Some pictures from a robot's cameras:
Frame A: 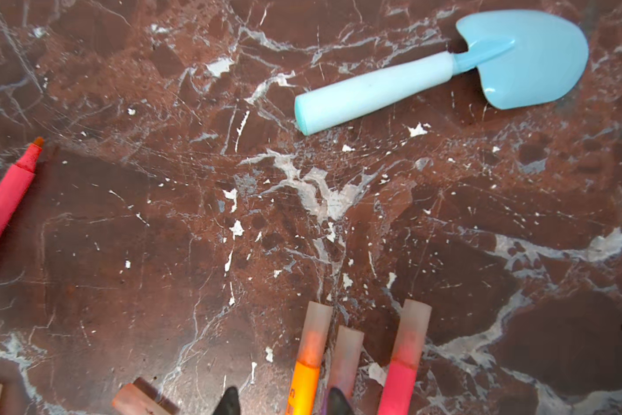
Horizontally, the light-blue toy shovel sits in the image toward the right.
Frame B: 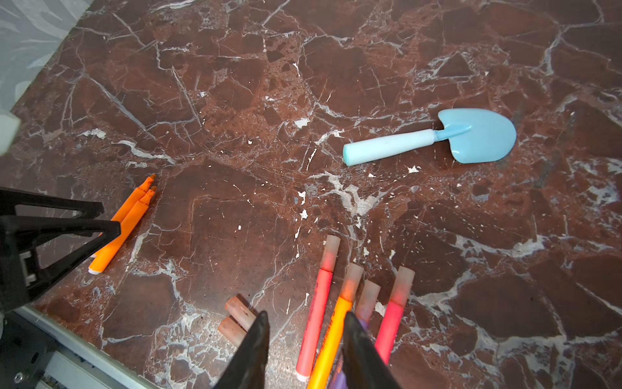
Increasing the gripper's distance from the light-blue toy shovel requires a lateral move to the left.
